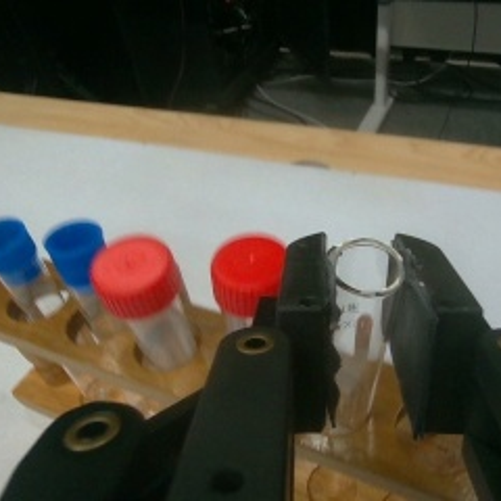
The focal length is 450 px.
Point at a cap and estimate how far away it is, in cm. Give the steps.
Pixel: (249, 257)
Endpoints: (248, 236), (248, 316)
Size in the image = 316 - 236 = 80 px
Real size ~ 2.1 cm
Distance from the camera = focal length * real size / size in the image = 450 * 2.1 / 80 = 11.8 cm
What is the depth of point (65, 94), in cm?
148.9
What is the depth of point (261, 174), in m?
0.374
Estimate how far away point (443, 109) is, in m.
1.708
